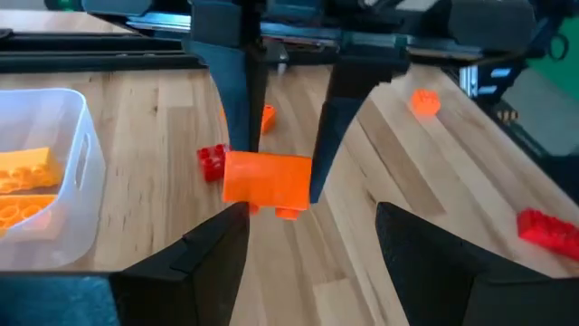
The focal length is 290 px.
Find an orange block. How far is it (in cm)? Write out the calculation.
Location: (266, 177)
Edge pixels: (224, 182), (308, 188)
Size in pixels = sqrt((308 - 224)^2 + (188 - 182)^2) = 84 px
True size: about 3.7 cm
Depth = focal length * true size / size in pixels = 290 * 3.7 / 84 = 12.8 cm
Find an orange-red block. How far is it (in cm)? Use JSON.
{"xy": [425, 100], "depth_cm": 43.4}
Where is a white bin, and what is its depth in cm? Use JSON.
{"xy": [45, 114], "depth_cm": 27.8}
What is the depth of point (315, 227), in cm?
29.1
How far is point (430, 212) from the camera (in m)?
0.32
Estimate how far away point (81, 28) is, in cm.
45.3
